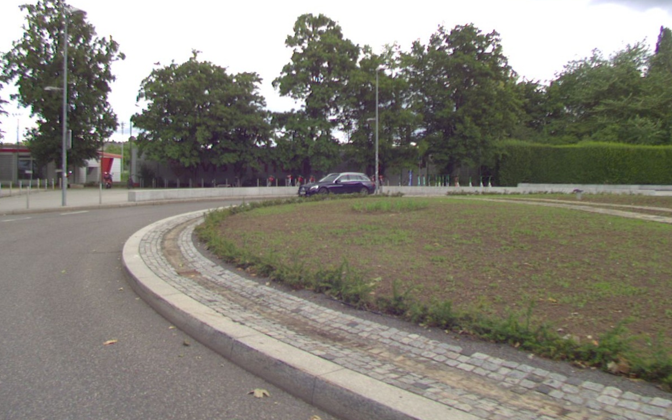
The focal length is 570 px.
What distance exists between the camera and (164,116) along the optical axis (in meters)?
46.7

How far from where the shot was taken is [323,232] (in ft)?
36.7

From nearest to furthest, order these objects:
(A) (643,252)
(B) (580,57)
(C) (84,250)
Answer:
(A) (643,252), (C) (84,250), (B) (580,57)

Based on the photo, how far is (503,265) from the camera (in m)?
7.10

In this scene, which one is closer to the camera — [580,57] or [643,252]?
[643,252]

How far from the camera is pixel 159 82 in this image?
47.5m

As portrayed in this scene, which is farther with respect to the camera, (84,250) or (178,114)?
(178,114)

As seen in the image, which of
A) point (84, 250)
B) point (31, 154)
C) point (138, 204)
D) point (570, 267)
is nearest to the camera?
point (570, 267)

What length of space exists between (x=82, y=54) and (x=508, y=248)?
46070 millimetres

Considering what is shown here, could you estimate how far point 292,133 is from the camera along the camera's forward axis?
161 feet

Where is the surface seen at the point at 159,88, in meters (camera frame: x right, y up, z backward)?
(-14.61, 9.72, -45.25)

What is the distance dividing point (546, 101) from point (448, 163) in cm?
2221

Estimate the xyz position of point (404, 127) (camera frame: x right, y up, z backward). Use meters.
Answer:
(5.87, 6.99, -49.33)

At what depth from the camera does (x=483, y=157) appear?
49504 mm

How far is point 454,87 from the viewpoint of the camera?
157 ft

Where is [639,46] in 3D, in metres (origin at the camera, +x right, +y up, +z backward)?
(31.17, 16.50, -60.00)

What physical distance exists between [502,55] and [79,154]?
38.4 m

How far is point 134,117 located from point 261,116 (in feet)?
36.6

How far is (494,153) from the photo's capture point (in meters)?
49.0

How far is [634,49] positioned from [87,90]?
52.7 m

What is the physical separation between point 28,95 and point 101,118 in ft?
19.6

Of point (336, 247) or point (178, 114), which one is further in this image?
point (178, 114)

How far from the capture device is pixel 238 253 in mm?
8276
